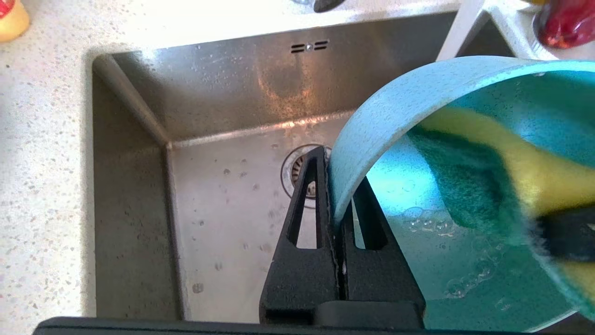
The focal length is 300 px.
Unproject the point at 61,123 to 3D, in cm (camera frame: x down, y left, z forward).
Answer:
(-4.7, 22.6, 28.8)

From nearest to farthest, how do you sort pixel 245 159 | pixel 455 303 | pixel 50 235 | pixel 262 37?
pixel 455 303 → pixel 50 235 → pixel 262 37 → pixel 245 159

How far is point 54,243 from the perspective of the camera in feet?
0.813

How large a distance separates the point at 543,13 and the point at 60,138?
0.550m

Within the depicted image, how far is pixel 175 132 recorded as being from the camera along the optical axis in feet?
1.611

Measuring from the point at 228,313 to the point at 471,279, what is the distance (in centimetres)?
36.6

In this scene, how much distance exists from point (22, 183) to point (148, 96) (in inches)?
7.26

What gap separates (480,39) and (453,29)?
3.9 centimetres

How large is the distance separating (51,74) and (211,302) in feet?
1.120

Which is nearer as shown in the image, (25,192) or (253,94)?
(25,192)

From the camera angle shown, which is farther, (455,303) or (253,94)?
(253,94)

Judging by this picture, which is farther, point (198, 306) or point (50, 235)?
point (198, 306)

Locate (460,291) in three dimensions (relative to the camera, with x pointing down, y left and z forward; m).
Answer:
(0.063, -0.087, 0.160)

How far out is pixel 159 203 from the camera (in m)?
0.440

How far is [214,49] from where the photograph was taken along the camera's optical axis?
14.32 inches

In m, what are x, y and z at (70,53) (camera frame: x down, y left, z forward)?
(-0.127, 0.243, 0.321)

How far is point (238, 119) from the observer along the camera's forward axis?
0.501 metres

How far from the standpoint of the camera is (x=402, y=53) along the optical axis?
447mm

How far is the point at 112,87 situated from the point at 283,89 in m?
0.225

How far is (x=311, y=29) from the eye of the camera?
369 mm

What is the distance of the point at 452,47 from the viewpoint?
0.435 m

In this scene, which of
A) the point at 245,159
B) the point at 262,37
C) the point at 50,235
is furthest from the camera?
the point at 245,159

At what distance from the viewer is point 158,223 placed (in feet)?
1.378
